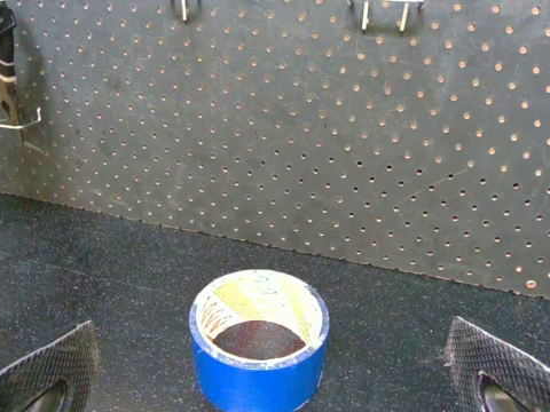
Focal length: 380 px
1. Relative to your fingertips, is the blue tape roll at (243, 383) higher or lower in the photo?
lower
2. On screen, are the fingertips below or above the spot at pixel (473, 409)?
above
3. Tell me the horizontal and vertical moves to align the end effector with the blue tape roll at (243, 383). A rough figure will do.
1 inch to the left, 5 inches down
